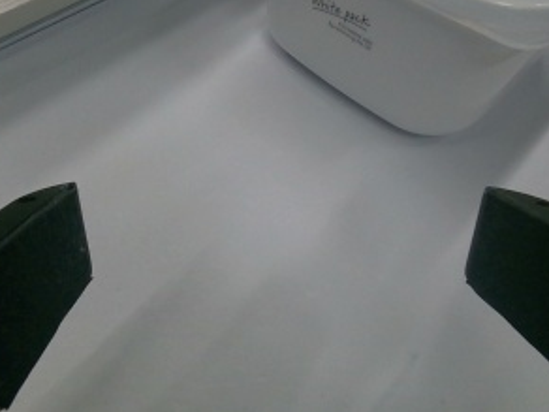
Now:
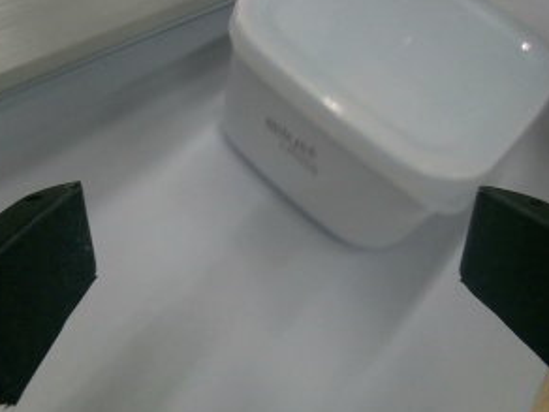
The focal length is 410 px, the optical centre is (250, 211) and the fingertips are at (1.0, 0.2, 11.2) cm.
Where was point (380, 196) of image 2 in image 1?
[450, 56]
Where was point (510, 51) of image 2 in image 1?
out of view
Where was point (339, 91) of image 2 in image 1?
out of view
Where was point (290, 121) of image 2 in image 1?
out of view
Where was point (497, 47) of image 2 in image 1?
out of view
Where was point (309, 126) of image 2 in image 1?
out of view
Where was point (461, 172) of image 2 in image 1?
out of view
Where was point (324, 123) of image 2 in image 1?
out of view
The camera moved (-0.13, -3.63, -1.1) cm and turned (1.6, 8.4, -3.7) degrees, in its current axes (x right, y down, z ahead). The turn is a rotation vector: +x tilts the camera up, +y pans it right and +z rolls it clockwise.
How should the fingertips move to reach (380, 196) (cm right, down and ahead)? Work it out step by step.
Same point in image 1: (450, 56)
Lens distortion: small
With the camera's turn undone = (450, 56) rotated by (-1.6, -8.4, 3.7) degrees = (387, 88)
Shift in y = 88 - 196 = -108 px
Pixels from centre = 88 - 211 = -123 px
Depth = (focal length * move down - pixels from centre * move ahead) / shift = (410 * (-3.63) - (-123) * (-1.1)) / (-108) = (-1488.3 - 135.3) / (-108) = -1623.6 / (-108) = 15.0 cm
Right of the camera = (x - centre x) * depth / focal length = (380 - 250) * 15.0 / 410 = 4.8 cm
Down from the camera = (y - centre y) * depth / focal length = (196 - 211) * 15.0 / 410 = -0.5 cm
From the fingertips = (right, down, depth) - fingertips = (4.8, -0.5, 15.0) - (1.0, 0.2, 11.2) = (3.8, -0.7, 3.8) cm
If I closed now, would that point be between the fingertips? no
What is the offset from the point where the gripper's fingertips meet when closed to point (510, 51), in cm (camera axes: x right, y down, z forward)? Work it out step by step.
Same point in image 1: out of view, so can't triangulate
Estimated depth ≈ 17.1 cm
Right of the camera ≈ 11.0 cm
Down from the camera ≈ -6.7 cm
From the fingertips = (right, down, depth) - fingertips = (11.0, -6.7, 17.1) - (1.0, 0.2, 11.2) = (10.0, -6.9, 5.9) cm
If I closed now, would that point be between the fingertips? no
